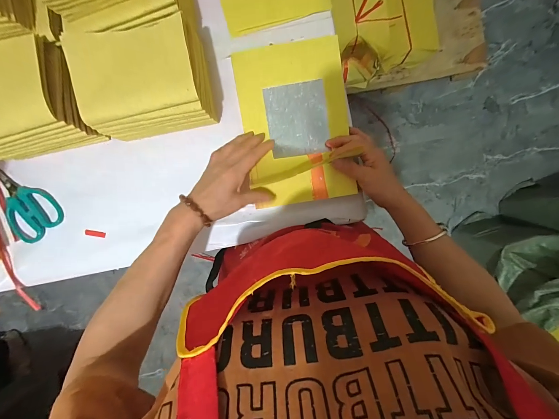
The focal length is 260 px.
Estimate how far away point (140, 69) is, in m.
0.323
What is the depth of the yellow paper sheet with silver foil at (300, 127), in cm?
38.3
